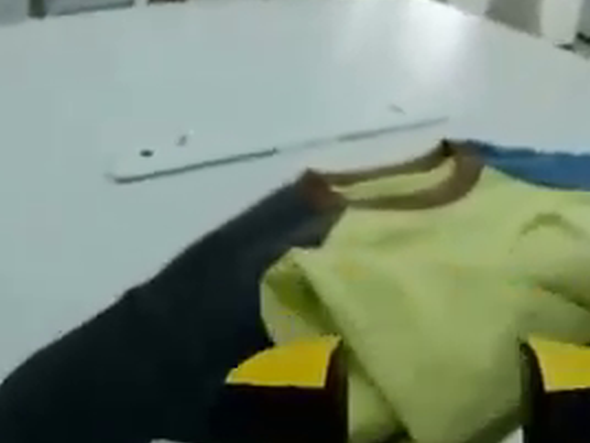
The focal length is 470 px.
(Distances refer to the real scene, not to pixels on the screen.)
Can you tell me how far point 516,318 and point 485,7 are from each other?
125.11 inches

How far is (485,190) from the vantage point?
295 millimetres

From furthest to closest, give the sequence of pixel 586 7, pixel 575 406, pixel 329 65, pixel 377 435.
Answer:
pixel 586 7, pixel 329 65, pixel 377 435, pixel 575 406

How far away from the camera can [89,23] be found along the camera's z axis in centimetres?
66.1

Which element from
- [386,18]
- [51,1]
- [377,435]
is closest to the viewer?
[377,435]

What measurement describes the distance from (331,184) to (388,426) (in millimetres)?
180

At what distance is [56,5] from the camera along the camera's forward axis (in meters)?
1.702

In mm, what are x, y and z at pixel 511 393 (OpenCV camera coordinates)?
(75, 67, 153)

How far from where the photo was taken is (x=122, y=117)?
0.388m

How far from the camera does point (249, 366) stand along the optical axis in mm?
105

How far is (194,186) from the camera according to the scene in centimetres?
30.9

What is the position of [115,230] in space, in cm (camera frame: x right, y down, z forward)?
(-11.0, 0.8, 26.9)

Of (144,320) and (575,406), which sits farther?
(144,320)

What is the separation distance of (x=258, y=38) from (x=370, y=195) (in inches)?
15.25

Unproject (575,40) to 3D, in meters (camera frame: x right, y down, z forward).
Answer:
(2.754, -1.794, 3.797)

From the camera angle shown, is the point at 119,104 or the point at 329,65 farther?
the point at 329,65

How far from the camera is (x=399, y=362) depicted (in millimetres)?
166

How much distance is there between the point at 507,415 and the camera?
16.3 centimetres

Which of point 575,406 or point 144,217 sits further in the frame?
point 144,217

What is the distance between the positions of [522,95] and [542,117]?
59mm

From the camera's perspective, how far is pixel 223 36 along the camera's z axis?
0.601 m

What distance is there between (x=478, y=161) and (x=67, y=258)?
11.36 inches
